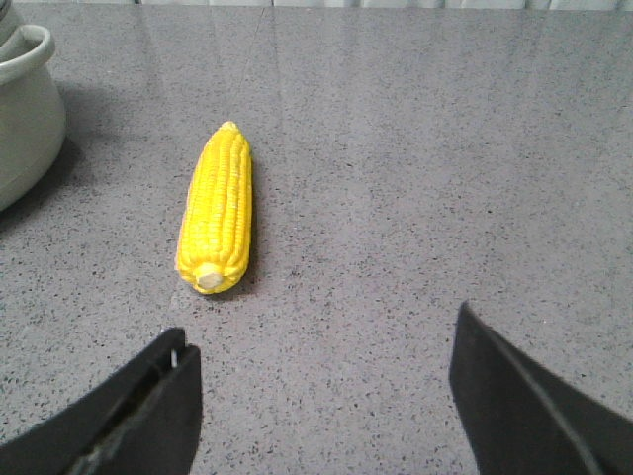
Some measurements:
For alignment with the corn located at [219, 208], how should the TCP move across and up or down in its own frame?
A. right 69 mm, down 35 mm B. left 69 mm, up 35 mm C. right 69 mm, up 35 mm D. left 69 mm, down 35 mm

D.

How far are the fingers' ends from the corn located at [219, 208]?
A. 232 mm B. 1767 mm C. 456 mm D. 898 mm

A.

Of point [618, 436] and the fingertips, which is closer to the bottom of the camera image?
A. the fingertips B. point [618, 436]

B.

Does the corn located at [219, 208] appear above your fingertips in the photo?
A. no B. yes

B.

